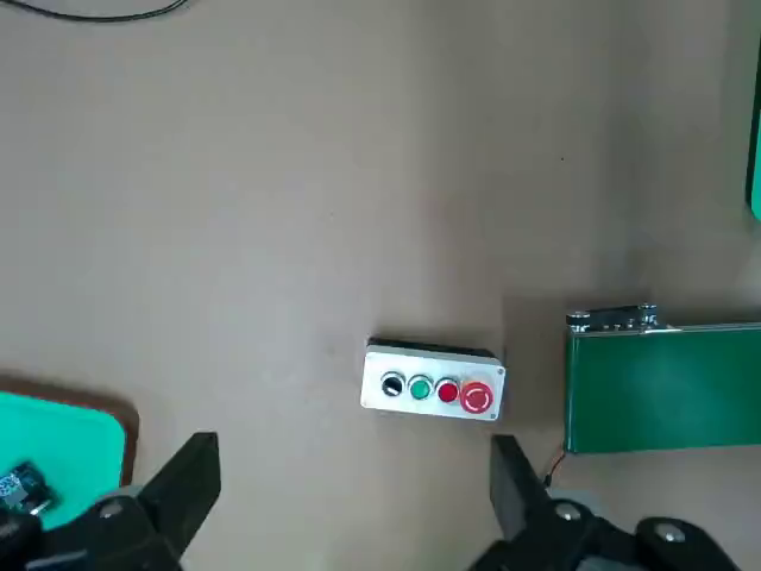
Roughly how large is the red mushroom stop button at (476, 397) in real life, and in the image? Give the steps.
Real span ≈ 3.8 cm
Edges: (476, 381), (476, 413)
Span in the image = 413 − 381 = 32 px
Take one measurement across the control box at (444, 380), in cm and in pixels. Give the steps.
Real span ≈ 17.0 cm
Edges: (364, 372), (504, 387)
Span in the image = √((504 − 364)² + (387 − 372)²) = 141 px
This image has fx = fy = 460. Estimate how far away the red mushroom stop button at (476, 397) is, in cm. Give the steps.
Distance from the camera = focal length × real span / span in the image = 460 × 3.8 / 32 = 54.6 cm
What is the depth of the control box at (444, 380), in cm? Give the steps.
Distance from the camera = focal length × real span / span in the image = 460 × 17.0 / 141 = 55.5 cm
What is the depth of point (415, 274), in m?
0.60
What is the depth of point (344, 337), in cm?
61.7
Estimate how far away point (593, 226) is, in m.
0.60
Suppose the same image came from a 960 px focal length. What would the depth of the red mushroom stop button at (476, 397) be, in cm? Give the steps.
Distance from the camera = focal length × real span / span in the image = 960 × 3.8 / 32 = 114.0 cm
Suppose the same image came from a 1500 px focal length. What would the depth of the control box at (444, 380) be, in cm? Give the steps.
Distance from the camera = focal length × real span / span in the image = 1500 × 17.0 / 141 = 180.9 cm
